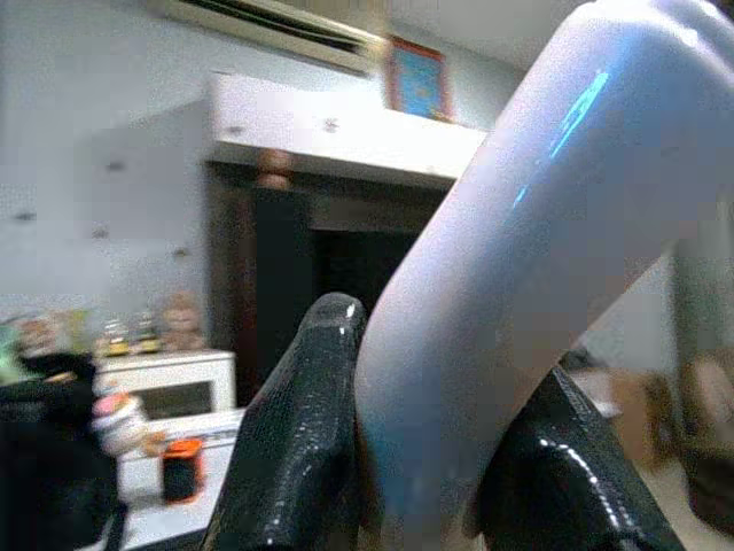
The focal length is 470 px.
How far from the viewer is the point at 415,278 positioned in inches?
2.43

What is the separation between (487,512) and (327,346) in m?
0.032

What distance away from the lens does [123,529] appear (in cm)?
67.9

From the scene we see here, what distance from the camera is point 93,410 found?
68.1cm

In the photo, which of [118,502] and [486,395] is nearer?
[486,395]

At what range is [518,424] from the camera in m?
0.061

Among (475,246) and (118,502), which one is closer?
(475,246)

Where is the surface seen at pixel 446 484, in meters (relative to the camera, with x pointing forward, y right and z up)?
(0.061, 0.011, -0.028)

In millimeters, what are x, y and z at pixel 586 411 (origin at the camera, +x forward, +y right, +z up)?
(61, 29, -19)

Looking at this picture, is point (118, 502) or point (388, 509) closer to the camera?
point (388, 509)

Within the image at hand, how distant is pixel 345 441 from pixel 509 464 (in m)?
0.022

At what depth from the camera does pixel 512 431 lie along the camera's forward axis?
0.061 metres

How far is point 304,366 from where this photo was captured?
6.1 centimetres

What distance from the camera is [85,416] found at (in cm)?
66.8

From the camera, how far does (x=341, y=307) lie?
0.077 meters

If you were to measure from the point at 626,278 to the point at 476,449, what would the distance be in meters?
0.029

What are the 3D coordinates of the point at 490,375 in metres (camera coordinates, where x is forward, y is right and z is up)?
(0.058, 0.016, -0.013)

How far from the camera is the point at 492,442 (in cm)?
6.1

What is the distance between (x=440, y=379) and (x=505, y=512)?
20mm

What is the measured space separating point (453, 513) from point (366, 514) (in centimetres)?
1.2
